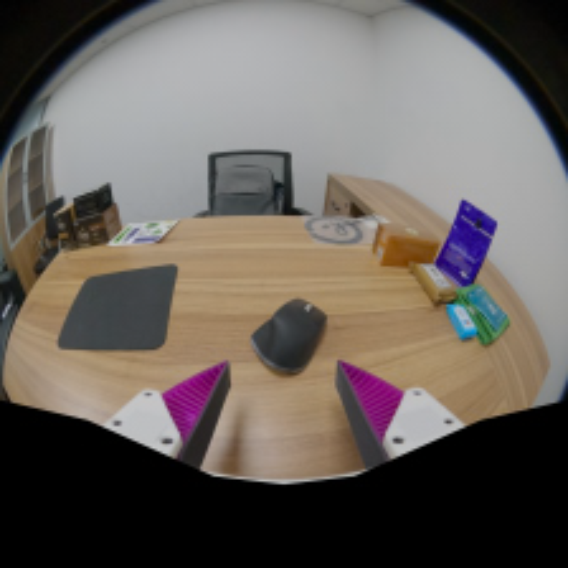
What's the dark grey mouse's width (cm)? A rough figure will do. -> The width across the dark grey mouse works out to 6 centimeters.
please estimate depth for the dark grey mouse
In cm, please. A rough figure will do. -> From the viewpoint of this photo, the dark grey mouse is 25 centimeters away.
